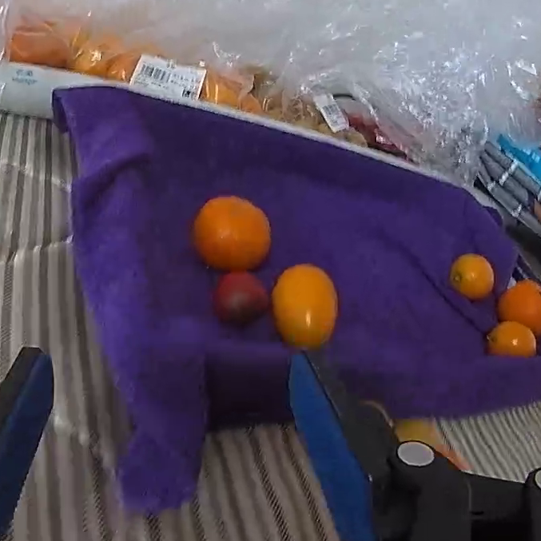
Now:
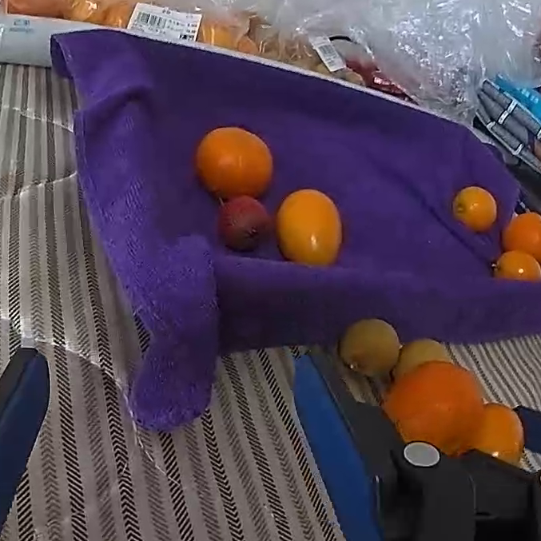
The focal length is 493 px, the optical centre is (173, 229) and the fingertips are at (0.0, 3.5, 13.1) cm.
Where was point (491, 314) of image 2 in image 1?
[484, 390]
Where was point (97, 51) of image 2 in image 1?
[97, 110]
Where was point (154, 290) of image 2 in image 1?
[144, 367]
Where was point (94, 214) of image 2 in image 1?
[87, 285]
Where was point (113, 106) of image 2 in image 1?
[111, 172]
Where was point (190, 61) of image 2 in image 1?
[191, 123]
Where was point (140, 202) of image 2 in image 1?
[134, 275]
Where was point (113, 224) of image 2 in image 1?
[105, 297]
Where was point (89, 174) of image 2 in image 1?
[84, 245]
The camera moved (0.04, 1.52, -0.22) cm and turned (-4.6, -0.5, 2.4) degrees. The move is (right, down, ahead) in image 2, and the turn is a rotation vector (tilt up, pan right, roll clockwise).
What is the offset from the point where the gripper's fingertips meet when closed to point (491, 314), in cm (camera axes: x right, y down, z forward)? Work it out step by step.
In image 1: (484, 390)
Lens distortion: too large to triangulate
Estimated depth ≈ 21.5 cm
Right of the camera ≈ 16.6 cm
Down from the camera ≈ 4.4 cm
Offset = (right, down, depth) - fingertips = (16.6, 4.4, 21.5) - (0.0, 3.5, 13.1) = (16.6, 0.9, 8.4) cm
Would closing now pinch that exact spot? no
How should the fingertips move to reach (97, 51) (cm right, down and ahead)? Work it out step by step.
In image 1: (97, 110)
Lens distortion: too large to triangulate
Estimated depth ≈ 27.8 cm
Right of the camera ≈ -4.6 cm
Down from the camera ≈ -10.6 cm
Offset = (right, down, depth) - fingertips = (-4.6, -10.6, 27.8) - (0.0, 3.5, 13.1) = (-4.6, -14.1, 14.7) cm
Would closing now pinch that exact spot? no
